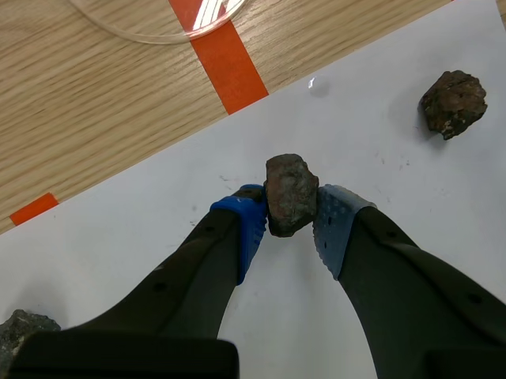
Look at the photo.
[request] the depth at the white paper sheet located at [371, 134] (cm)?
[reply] Its depth is about 13.9 cm.
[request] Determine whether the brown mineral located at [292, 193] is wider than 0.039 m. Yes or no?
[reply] No.
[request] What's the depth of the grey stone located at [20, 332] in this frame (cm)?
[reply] Estimated at 12.0 cm.
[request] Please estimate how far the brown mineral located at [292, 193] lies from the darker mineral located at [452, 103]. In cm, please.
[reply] ~7.5 cm
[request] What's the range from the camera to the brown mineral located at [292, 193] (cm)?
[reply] About 12.4 cm from the camera.
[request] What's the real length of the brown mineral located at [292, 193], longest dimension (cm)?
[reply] About 3.4 cm, I think.
